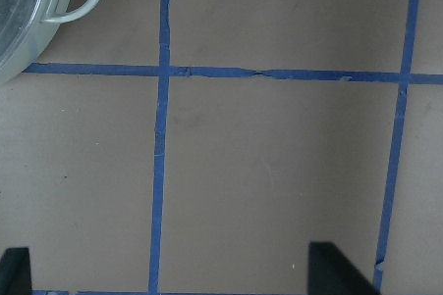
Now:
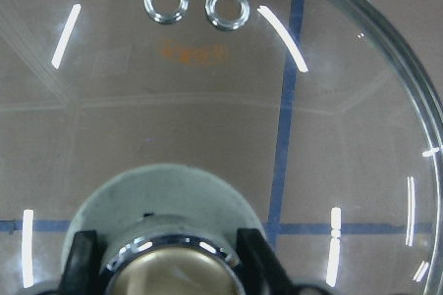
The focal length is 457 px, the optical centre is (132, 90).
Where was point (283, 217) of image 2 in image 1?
[413, 70]
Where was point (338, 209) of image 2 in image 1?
out of view
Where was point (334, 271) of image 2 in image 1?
out of view
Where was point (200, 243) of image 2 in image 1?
out of view
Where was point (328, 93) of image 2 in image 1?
out of view
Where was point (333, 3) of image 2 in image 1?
out of view
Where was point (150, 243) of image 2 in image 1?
out of view
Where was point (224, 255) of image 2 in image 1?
out of view
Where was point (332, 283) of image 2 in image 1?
out of view
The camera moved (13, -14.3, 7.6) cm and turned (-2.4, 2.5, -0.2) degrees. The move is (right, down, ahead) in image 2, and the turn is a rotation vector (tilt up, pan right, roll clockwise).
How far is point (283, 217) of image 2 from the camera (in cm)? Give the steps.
Match in image 1: (413, 70)
Lens distortion: small
Without the rotation = (413, 70) rotated by (2.4, -2.5, 0.2) degrees = (387, 52)
Disparity in y = 52 − 217 = -165 px
Pixels from centre = 52 − 90 = -38 px
Depth = (focal length × move down − pixels from centre × move ahead) / disparity = (457 × (-14.3) − (-38) × 7.6) / (-165) = (-6535.1 − (-288.8)) / (-165) = -6246.3 / (-165) = 37.9 cm
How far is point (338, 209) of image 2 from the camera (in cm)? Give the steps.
Match in image 1: out of view, so can't triangulate
Depth by eye ≈ 34.6 cm
